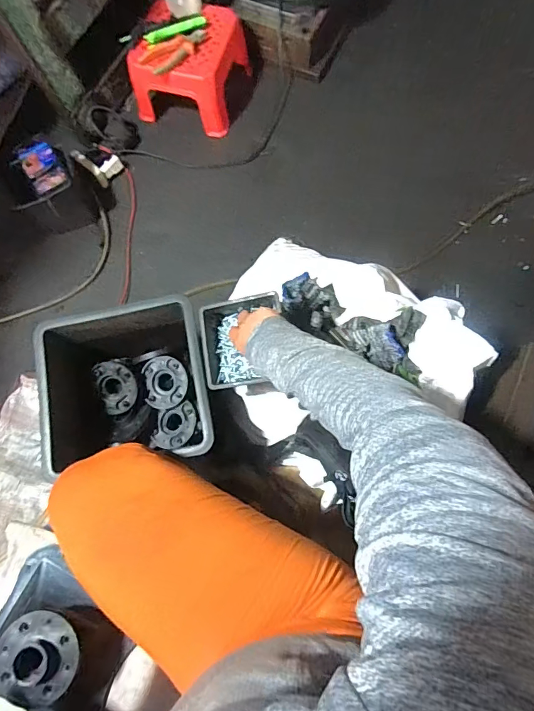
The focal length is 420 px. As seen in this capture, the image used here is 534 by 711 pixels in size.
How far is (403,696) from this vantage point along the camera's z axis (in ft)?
0.503

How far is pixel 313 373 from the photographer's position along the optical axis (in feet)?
1.345

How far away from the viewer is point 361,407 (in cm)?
33.2

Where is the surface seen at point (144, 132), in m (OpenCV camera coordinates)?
(-0.315, -0.574, 1.086)

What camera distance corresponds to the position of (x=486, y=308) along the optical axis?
3.384ft

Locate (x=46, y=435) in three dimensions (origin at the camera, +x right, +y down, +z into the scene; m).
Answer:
(-0.341, 0.124, 0.655)

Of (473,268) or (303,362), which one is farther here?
(473,268)

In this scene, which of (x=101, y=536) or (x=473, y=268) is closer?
(x=101, y=536)

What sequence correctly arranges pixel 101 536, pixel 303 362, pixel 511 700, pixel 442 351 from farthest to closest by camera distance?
pixel 442 351, pixel 101 536, pixel 303 362, pixel 511 700

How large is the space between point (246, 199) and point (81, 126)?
1.410ft

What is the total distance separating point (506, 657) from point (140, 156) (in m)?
1.160

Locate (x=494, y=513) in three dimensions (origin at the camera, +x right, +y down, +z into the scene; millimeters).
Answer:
(115, 80, 213)

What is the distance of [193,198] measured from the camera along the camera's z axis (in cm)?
103.6

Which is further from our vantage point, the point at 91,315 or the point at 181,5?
the point at 181,5

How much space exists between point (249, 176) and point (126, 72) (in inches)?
15.08

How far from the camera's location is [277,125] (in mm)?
1064

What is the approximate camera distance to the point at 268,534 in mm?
503

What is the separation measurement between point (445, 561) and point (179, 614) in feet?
1.258

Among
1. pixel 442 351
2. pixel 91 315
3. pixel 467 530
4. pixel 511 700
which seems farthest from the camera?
pixel 91 315

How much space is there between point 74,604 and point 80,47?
111.2 cm

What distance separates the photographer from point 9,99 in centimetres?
118.6

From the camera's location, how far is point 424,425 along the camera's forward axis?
0.281 metres

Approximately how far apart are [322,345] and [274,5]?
992 millimetres
